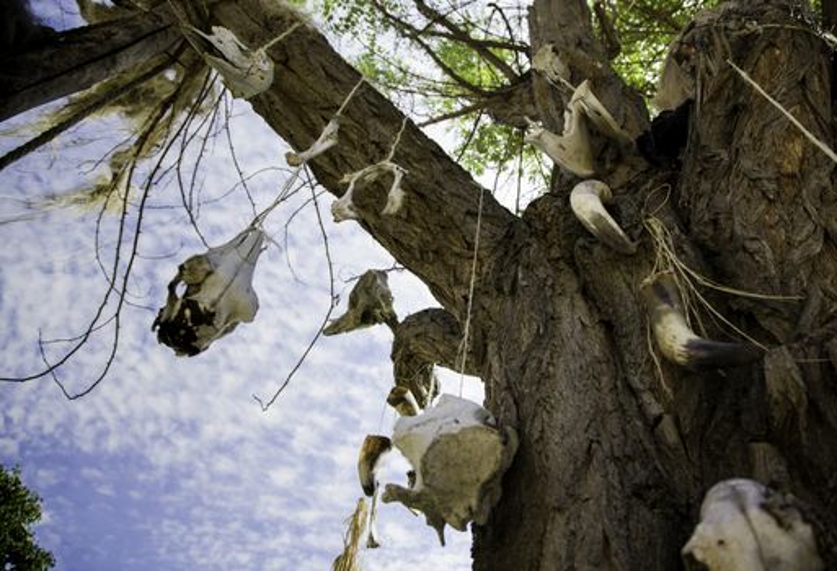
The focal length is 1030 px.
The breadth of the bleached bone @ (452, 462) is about 0.6 feet.
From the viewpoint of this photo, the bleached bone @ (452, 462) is 5.7 feet away.
